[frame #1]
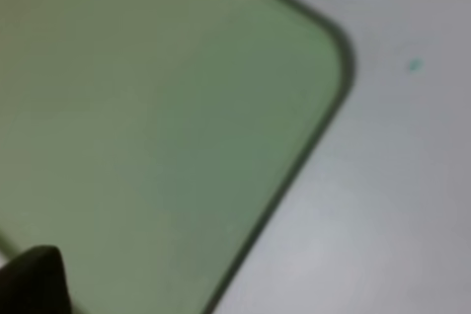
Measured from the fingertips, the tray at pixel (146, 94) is 32.2 centimeters away.
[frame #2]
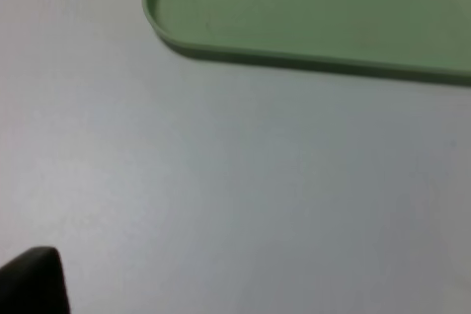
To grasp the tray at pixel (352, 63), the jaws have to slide right.
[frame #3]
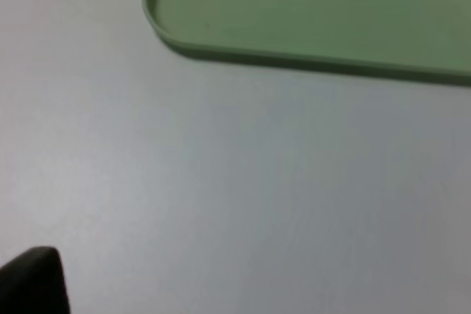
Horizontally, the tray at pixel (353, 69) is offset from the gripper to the right.
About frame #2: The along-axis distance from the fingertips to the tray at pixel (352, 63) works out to 25.7 centimeters.
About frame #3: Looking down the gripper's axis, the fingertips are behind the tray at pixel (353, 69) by 26.2 centimeters.
